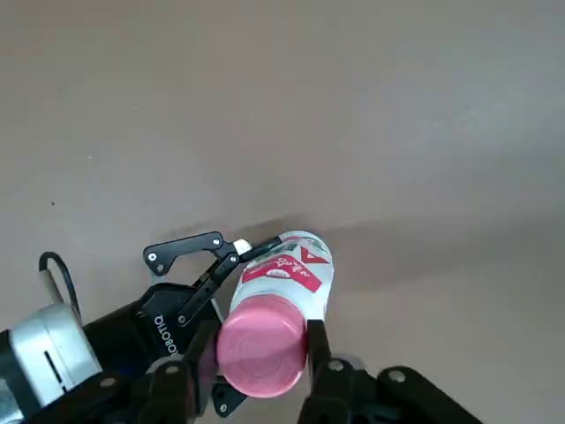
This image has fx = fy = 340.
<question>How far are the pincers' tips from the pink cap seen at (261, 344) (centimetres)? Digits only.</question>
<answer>1.7</answer>
